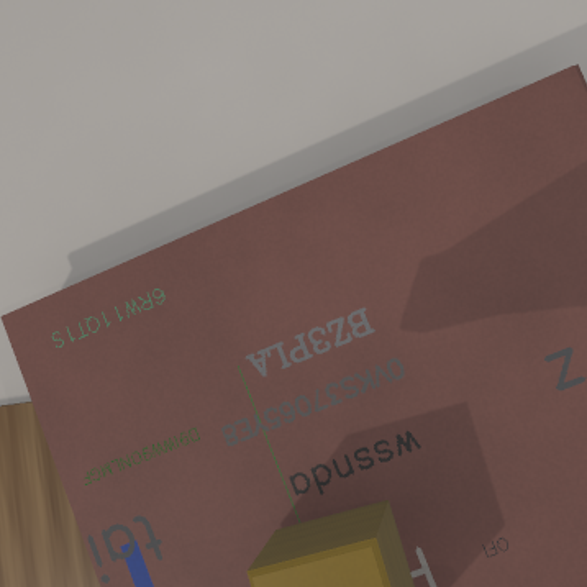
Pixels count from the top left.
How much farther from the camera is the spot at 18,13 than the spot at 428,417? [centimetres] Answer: 3.4 cm
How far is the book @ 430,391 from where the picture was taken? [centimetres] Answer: 17.1 cm
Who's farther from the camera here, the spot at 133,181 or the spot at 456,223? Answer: The spot at 133,181
